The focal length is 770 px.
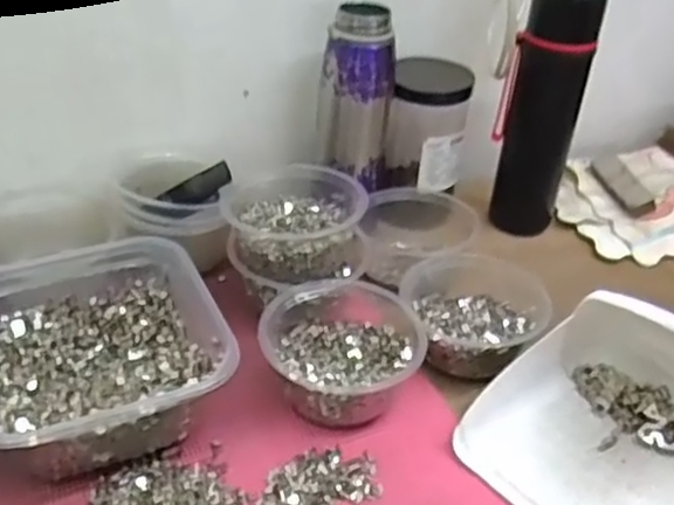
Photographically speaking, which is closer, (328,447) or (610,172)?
(328,447)

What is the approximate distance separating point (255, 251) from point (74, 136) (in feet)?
0.70

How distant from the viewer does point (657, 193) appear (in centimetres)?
80.9

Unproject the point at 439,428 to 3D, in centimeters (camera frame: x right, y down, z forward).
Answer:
(7.3, 12.6, 55.4)

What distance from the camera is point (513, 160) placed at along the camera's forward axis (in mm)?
767

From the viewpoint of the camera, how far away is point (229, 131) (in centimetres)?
71.5

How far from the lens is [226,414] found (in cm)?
55.0

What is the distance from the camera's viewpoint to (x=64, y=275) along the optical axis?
0.58 m

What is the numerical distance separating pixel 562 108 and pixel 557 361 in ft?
0.82

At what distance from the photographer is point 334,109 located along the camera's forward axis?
693 mm

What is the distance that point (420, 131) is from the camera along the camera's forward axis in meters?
0.76

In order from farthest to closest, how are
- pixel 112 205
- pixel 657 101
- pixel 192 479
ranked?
pixel 657 101, pixel 112 205, pixel 192 479

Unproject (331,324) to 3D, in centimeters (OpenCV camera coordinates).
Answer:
(-0.4, 5.6, 60.1)

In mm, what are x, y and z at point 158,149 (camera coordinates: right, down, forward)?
(-163, -95, 699)

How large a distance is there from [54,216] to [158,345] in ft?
0.63

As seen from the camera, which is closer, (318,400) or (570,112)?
(318,400)

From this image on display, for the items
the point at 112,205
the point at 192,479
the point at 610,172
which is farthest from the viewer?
the point at 610,172

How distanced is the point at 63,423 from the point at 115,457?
0.150ft

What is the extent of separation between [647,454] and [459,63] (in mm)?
399

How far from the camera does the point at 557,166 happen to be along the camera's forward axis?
761 mm

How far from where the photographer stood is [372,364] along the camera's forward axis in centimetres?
55.9

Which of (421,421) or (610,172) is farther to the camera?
(610,172)

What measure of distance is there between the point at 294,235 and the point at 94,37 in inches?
9.92
